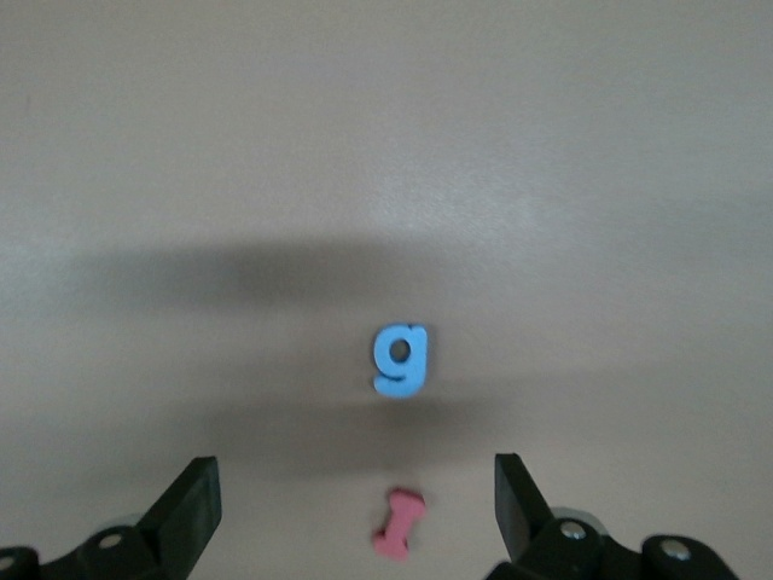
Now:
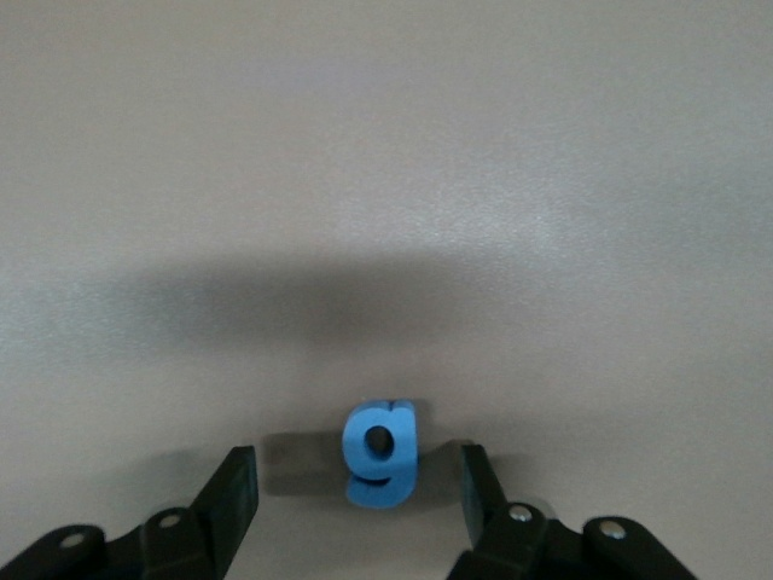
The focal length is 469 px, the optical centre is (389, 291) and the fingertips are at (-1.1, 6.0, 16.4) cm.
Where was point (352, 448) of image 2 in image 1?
[380, 352]
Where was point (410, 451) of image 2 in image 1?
[422, 358]
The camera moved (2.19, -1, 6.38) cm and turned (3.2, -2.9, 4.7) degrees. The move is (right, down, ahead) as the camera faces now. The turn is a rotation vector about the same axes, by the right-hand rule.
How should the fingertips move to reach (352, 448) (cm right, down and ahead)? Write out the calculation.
Same point in image 1: (380, 352)
Lens distortion: small
Corrected for the turn = (380, 352) rotated by (-3.2, 2.9, -4.7) degrees = (410, 378)
Parallax in y = 378 - 448 = -70 px
Pixels from centre = 378 - 291 = 87 px
Depth = (focal length · move down - pixels from centre · move ahead) / parallax = (469 · (-1) - 87 · 6.38) / (-70) = (-469 - 555.06) / (-70) = -1024.06 / (-70) = 14.6 cm
Right of the camera = (x - centre x) · depth / focal length = (352 - 389) · 14.6 / 469 = -1.2 cm
Down from the camera = (y - centre y) · depth / focal length = (448 - 291) · 14.6 / 469 = 4.9 cm
From the fingertips = (right, down, depth) - fingertips = (-1.2, 4.9, 14.6) - (-1.1, 6.0, 16.4) = (-0.1, -1.1, -1.8) cm
Is that point where the fingertips would close? maybe
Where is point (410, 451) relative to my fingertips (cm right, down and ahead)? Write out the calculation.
Same point in image 1: (422, 358)
Lens distortion: small
Corrected for the turn = (422, 358) rotated by (-3.2, 2.9, -4.7) degrees = (453, 381)
Parallax in y = 381 - 451 = -70 px
Pixels from centre = 381 - 291 = 90 px
Depth = (focal length · move down - pixels from centre · move ahead) / parallax = (469 · (-1) - 90 · 6.38) / (-70) = (-469 - 574.2) / (-70) = -1043.2 / (-70) = 14.9 cm
Right of the camera = (x - centre x) · depth / focal length = (410 - 389) · 14.9 / 469 = 0.7 cm
Down from the camera = (y - centre y) · depth / focal length = (451 - 291) · 14.9 / 469 = 5.1 cm
From the fingertips = (right, down, depth) - fingertips = (0.7, 5.1, 14.9) - (-1.1, 6.0, 16.4) = (1.8, -0.9, -1.5) cm
Is that point where the fingertips would close? maybe
